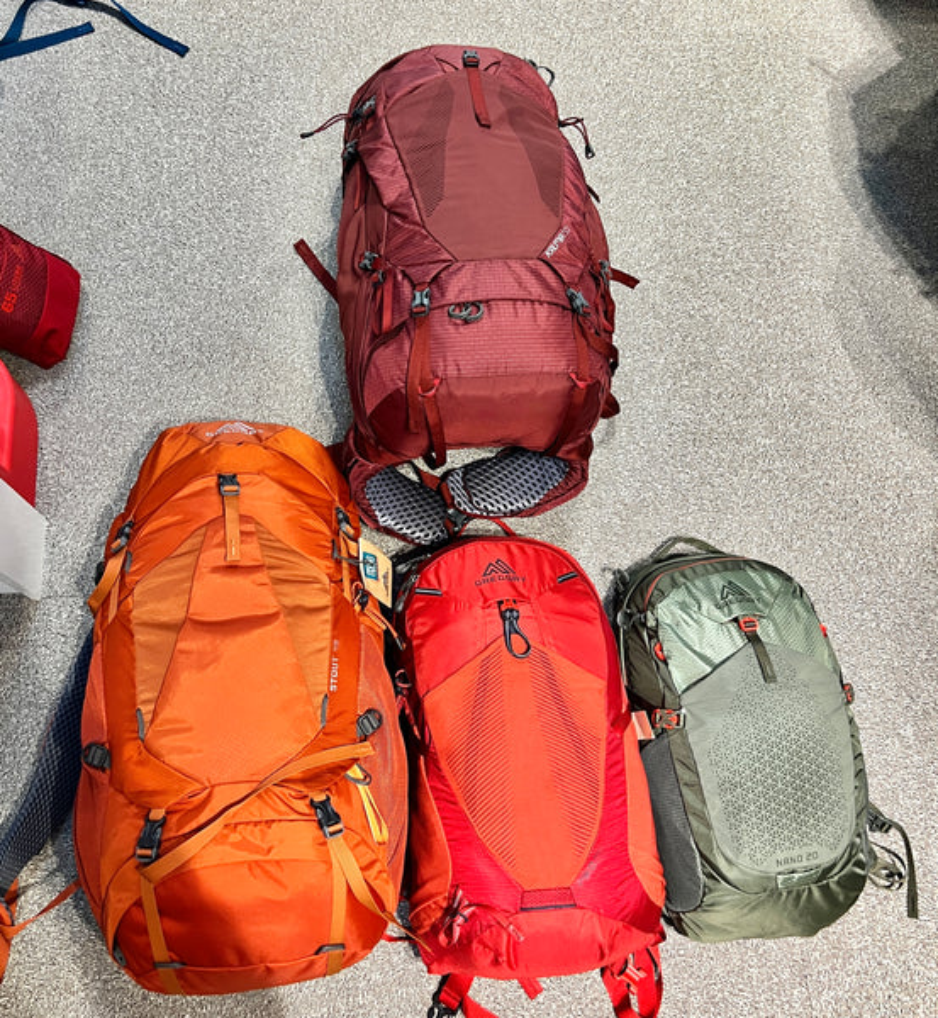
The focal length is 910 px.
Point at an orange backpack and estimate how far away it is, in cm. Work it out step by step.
Location: (238, 723)
Edges: (233, 423), (243, 988)
Size in pixels = √((243 - 233)² + (988 - 423)²) = 565 px
Real size ≈ 63.2 cm
Depth = focal length × real size / size in pixels = 910 × 63.2 / 565 = 101.8 cm
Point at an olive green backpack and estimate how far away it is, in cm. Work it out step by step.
Location: (747, 749)
Edges: (682, 538), (804, 935)
Size in pixels = √((804 - 682)² + (935 - 538)²) = 415 px
Real size ≈ 53.5 cm
Depth = focal length × real size / size in pixels = 910 × 53.5 / 415 = 117.3 cm
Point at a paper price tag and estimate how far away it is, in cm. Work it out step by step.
Location: (375, 570)
Edges: (363, 538), (387, 606)
Size in pixels = √((387 - 363)² + (606 - 538)²) = 72 px
Real size ≈ 9.6 cm
Depth = focal length × real size / size in pixels = 910 × 9.6 / 72 = 121.3 cm
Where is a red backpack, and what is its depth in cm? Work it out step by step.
Location: (467, 290)
Edges: (457, 46), (477, 514)
Size in pixels = √((477 - 457)² + (514 - 46)²) = 468 px
Real size ≈ 59.6 cm
Depth = focal length × real size / size in pixels = 910 × 59.6 / 468 = 115.9 cm
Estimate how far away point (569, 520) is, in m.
1.420
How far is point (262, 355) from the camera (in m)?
1.421
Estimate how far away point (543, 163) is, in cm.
117.5
